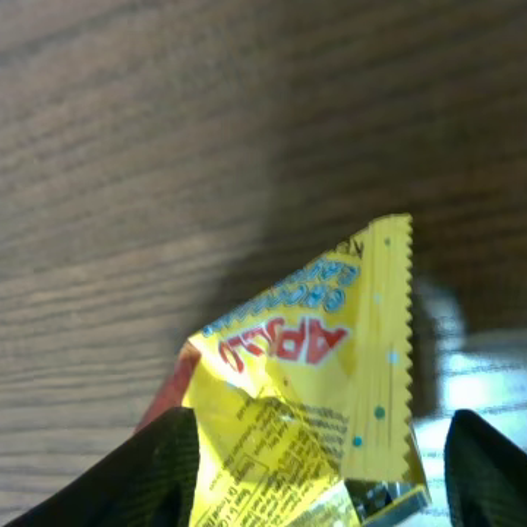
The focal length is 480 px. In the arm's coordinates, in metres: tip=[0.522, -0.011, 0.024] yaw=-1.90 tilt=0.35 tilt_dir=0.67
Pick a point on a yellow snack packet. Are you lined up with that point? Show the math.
Yellow snack packet: at (296, 395)
Spot straight below the gripper: (348, 365)
Gap right in the picture ≈ -0.002 m
Gap up in the picture ≈ 0.011 m (measured parallel to the ground, though from here the point appears below the landing spot)
Picture right, in the arm's axes = (cos(yaw), sin(yaw)) = (cos(-1.90), sin(-1.90)) = (-0.323, -0.946)
Picture up, in the arm's axes = (-sin(yaw), cos(yaw)) = (0.946, -0.323)
Move = gap right × picture right + gap up × picture up = -0.002 × (-0.323, -0.946) + 0.011 × (0.946, -0.323) = (0.011, -0.002) m
New position = tip + move = (0.522, -0.011) + (0.011, -0.002) = (0.533, -0.013) m
Length of the move = √(0.011² + (-0.002)²) = 0.011 m
Lined up (within 0.02 m)? 0.011 < 0.02, so yes
